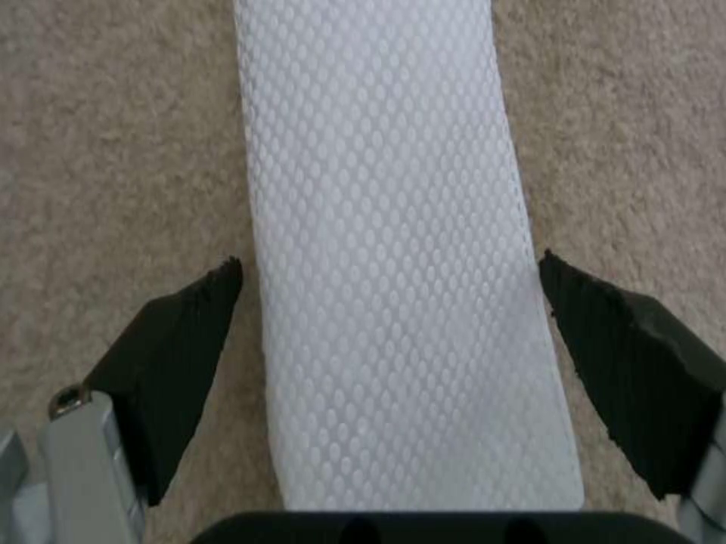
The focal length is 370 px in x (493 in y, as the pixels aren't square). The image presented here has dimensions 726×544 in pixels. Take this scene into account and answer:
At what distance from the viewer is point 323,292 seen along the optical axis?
122mm

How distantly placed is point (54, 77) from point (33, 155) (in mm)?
20

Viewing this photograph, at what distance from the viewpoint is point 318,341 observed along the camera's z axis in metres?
0.12

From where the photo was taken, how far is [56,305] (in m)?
0.11

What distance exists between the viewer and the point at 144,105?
0.12 m

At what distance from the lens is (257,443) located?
0.13 meters

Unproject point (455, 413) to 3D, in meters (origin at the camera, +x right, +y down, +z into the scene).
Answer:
(0.032, 0.037, 0.129)

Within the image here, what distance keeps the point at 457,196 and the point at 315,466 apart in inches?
3.37

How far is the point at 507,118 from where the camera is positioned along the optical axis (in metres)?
0.15

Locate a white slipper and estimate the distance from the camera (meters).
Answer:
(394, 249), 0.127 meters

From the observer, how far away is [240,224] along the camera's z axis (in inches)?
5.02

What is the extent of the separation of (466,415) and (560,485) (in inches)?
1.58

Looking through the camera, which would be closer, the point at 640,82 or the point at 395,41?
the point at 395,41

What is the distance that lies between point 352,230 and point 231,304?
1.68 inches

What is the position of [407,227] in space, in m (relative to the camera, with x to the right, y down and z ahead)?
(0.015, -0.012, 0.129)

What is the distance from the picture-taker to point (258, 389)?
0.13 m

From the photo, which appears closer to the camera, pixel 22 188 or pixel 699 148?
pixel 22 188
